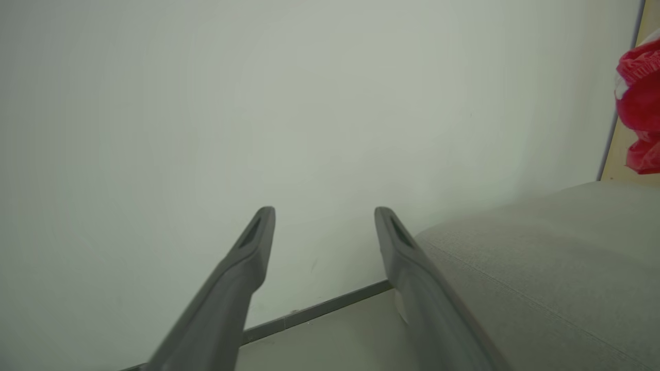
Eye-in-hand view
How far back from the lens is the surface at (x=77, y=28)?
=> 16.0 inches.
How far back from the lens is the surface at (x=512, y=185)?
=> 42.4 inches.
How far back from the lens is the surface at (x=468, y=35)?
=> 29.2 inches.
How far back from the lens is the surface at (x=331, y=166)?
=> 26.9 inches.
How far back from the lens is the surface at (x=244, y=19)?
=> 20.0 inches.
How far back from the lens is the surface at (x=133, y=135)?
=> 19.0 inches.
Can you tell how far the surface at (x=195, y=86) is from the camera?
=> 19.9 inches.
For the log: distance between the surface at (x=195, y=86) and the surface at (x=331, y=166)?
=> 14.3 inches.
